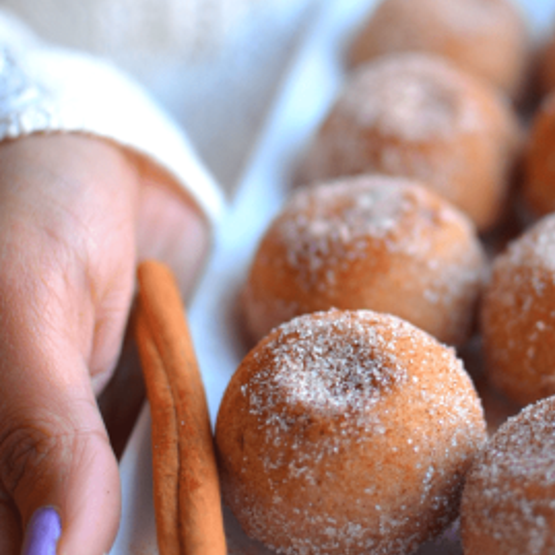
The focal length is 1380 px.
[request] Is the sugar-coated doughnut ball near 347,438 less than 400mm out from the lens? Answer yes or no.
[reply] yes
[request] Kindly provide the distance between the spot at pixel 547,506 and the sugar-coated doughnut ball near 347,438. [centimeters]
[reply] 3.5
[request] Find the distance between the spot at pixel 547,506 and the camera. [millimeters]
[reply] 213
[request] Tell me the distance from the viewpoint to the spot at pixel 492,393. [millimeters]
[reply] 273
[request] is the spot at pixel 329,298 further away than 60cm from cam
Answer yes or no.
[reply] no
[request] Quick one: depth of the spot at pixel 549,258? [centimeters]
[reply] 26.4
